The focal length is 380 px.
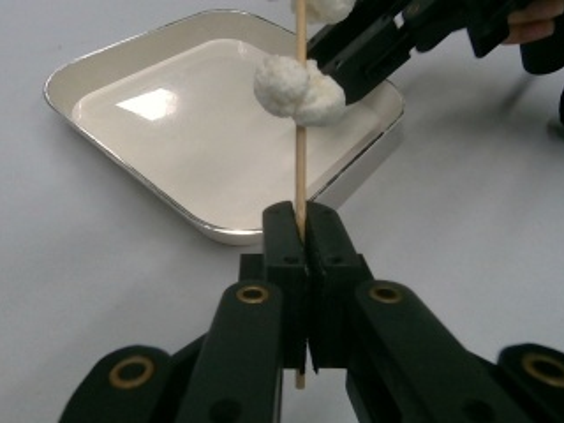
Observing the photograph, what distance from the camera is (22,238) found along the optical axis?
0.481 feet

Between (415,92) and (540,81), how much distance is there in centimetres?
10.5

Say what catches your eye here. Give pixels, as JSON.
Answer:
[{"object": "thin wooden skewer", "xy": [302, 163]}]

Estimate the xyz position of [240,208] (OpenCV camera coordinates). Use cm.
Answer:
(-1.9, -0.1, 17.2)

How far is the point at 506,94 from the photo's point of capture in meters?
0.272

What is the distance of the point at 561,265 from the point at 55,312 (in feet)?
0.697

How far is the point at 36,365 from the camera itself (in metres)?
0.119

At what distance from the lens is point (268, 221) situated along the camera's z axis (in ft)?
0.313

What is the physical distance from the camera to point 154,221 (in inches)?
6.39

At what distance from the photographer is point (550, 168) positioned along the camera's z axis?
22.5cm

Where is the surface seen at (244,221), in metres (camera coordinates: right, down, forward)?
(-0.017, 0.004, 0.168)

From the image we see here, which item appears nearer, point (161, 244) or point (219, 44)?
point (161, 244)

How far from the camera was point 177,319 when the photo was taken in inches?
5.37

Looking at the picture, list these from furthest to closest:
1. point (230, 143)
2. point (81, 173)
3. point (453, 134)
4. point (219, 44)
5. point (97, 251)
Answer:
point (219, 44)
point (453, 134)
point (230, 143)
point (81, 173)
point (97, 251)

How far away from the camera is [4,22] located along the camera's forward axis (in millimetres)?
246

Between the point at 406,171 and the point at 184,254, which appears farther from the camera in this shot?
the point at 406,171

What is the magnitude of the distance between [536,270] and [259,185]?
0.129m

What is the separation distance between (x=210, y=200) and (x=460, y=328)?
0.115 meters
